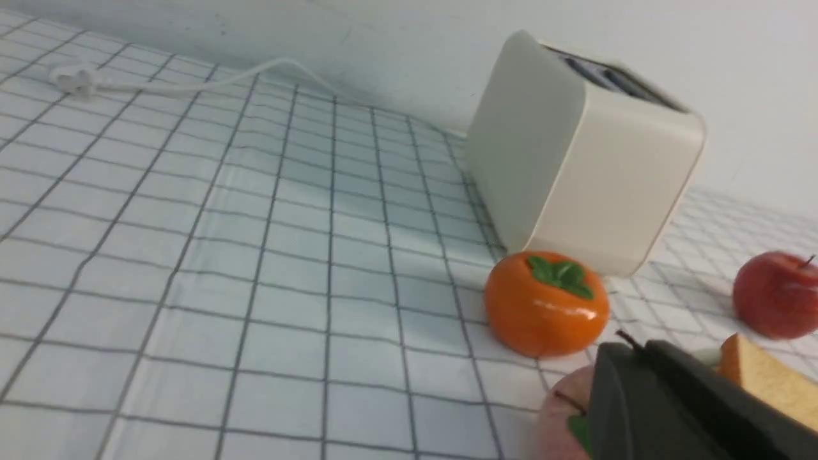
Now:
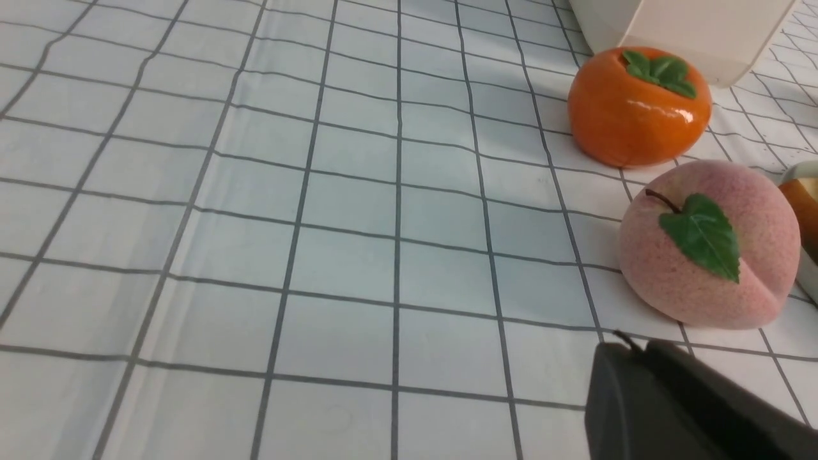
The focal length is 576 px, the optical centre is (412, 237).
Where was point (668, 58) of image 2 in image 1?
[567, 262]
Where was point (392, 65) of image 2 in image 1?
[324, 260]
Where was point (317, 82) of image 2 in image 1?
[250, 279]
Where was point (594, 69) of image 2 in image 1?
[504, 271]
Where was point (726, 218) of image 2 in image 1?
hidden
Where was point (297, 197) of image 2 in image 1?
[223, 400]
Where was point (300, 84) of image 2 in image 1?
[233, 283]
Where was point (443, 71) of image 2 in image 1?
[371, 265]
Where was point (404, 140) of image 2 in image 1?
[332, 336]
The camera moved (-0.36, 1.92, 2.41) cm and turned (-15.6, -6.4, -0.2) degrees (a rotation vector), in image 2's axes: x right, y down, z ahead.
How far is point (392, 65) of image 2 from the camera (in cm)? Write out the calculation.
In image 1: (324, 260)
Lens distortion: small
Corrected for the turn = (324, 260) rotated by (15.6, 6.4, 0.2) degrees = (388, 101)
Shift in y = 101 − 65 = 36 px
Pixels from centre = 101 − 237 = -136 px
Depth = (focal length × move down − pixels from centre × move ahead) ÷ shift = (576 × 1.92 − (-136) × 2.41) ÷ 36 = (1105.92 − (-327.76)) ÷ 36 = 1433.68 ÷ 36 = 39.8 cm
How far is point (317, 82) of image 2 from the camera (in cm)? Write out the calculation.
In image 1: (250, 279)
Lens distortion: small
Corrected for the turn = (250, 279) rotated by (15.6, 6.4, 0.2) degrees = (316, 121)
Shift in y = 121 − 82 = 39 px
Pixels from centre = 121 − 237 = -116 px
Depth = (focal length × move down − pixels from centre × move ahead) ÷ shift = (576 × 1.92 − (-116) × 2.41) ÷ 39 = (1105.92 − (-279.56)) ÷ 39 = 1385.48 ÷ 39 = 35.5 cm
